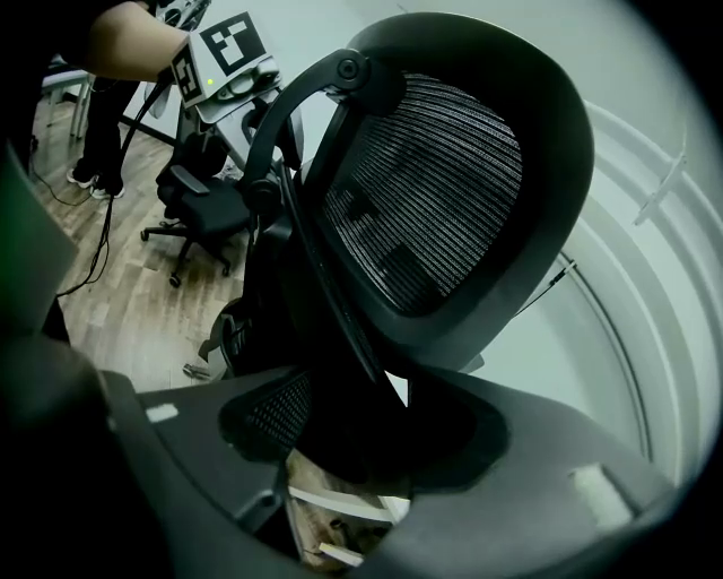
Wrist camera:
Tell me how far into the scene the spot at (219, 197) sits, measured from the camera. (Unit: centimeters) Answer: 76.4 centimeters from the camera.
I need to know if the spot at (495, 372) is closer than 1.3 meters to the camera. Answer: yep
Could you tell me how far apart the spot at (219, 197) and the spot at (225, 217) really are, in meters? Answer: My estimate is 0.204 meters.
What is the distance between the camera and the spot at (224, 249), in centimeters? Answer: Depth: 106.3 centimeters.
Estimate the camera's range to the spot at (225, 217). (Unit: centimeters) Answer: The depth is 72.4 centimeters.
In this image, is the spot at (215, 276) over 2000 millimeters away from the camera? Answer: nope
